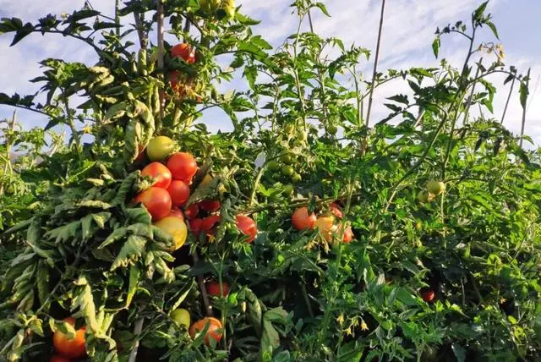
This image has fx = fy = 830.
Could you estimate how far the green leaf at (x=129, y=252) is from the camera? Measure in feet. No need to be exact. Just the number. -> 5
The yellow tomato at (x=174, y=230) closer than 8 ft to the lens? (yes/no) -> yes
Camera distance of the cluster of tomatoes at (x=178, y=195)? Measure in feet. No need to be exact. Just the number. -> 5
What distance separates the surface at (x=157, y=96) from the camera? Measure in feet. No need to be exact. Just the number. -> 5
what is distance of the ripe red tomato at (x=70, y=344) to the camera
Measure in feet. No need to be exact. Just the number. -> 5
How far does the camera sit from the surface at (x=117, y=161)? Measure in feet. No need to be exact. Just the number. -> 5
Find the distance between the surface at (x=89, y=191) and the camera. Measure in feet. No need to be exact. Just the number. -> 5
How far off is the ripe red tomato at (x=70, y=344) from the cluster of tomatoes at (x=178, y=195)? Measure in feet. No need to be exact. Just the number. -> 1
